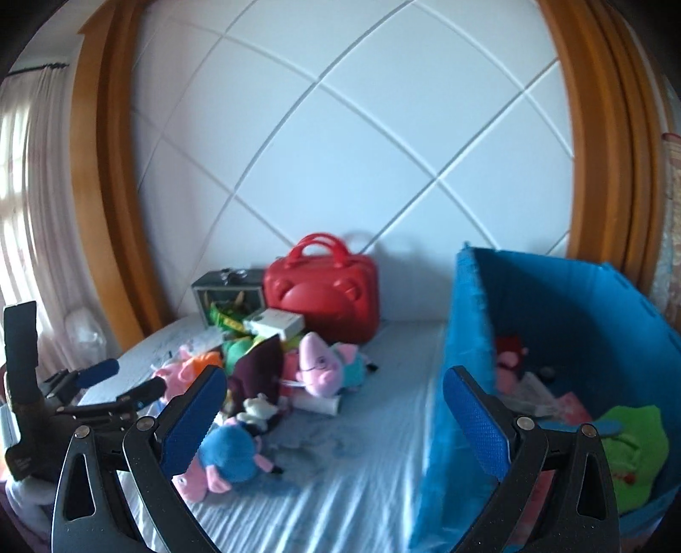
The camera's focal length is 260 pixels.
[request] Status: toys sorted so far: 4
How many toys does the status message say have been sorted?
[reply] The status message says 4 toys have been sorted so far.
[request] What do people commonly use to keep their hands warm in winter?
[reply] Gloves or mittens
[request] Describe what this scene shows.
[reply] A pile of soft toys sits on a light blue sheet, with a shiny red case and a dark box behind it. An open blue bin with a few items inside stands on the right. Black gripper fingers with blue pads reach in from the bottom, and another gripper is visible on the left.
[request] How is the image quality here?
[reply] The picture is slightly soft and hazy, with bright daylight coming from the window on the left.
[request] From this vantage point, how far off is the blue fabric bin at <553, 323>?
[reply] Around 47.3 cm.
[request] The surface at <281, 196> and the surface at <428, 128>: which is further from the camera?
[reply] the surface at <281, 196>
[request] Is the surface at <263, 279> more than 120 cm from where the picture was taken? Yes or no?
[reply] No
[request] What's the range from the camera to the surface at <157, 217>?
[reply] 80.8 cm from the camera.
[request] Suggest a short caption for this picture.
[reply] Robot grippers facing a pile of plush toys
